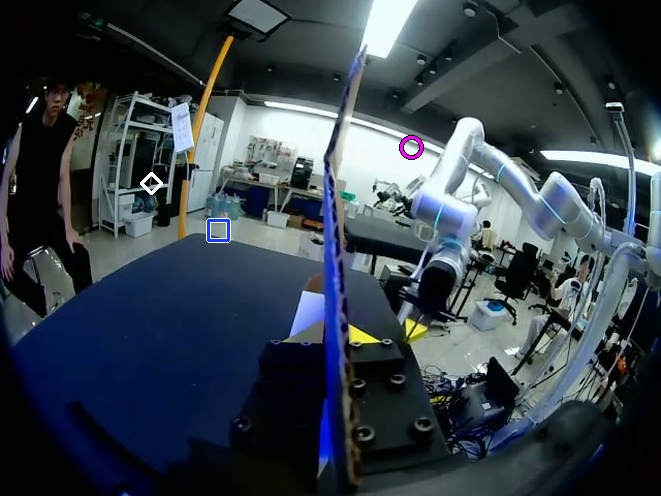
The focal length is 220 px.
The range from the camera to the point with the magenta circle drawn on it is 4.59 m.
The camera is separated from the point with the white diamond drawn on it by 2.29 m.
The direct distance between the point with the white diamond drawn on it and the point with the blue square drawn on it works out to 1.35 m.
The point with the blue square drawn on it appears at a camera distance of 3.03 m.
